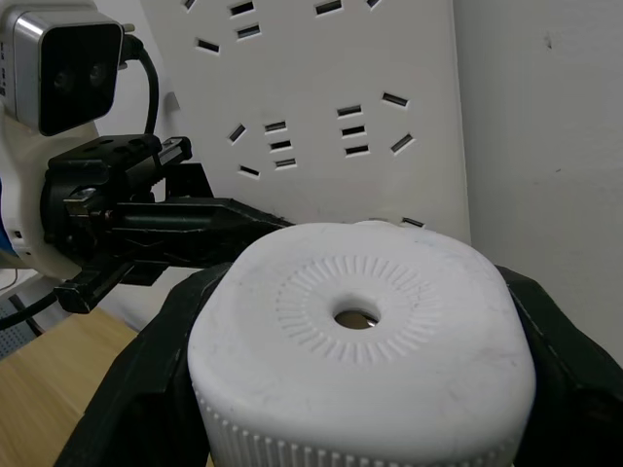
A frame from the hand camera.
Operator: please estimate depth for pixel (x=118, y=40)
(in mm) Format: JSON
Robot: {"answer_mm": 137}
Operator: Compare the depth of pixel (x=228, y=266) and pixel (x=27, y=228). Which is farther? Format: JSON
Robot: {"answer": "pixel (x=27, y=228)"}
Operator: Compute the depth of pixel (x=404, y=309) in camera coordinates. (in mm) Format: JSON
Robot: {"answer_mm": 69}
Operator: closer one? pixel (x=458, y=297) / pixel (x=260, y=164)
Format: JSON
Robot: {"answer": "pixel (x=458, y=297)"}
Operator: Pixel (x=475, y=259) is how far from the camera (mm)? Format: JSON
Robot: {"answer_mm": 76}
